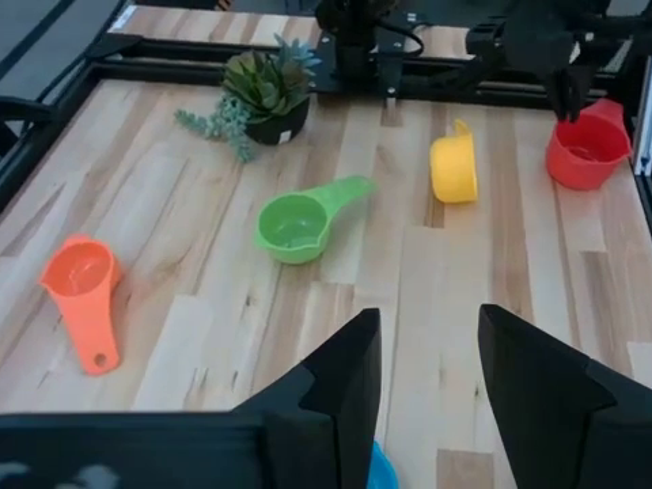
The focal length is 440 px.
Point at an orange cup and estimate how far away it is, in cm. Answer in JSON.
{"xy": [80, 277], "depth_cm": 42.3}
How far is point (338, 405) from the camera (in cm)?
6.0
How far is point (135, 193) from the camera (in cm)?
51.1
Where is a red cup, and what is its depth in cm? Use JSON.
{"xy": [591, 144], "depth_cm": 52.9}
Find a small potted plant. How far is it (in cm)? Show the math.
Position in the image: (262, 110)
Edge pixels: (226, 66), (294, 134)
Apparent size = sqrt((294 - 226)^2 + (134 - 66)^2) = 96 px
Physical size ≈ 10.6 cm
Depth = focal length * physical size / apparent size = 440 * 10.6 / 96 = 48.6 cm
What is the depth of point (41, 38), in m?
2.188
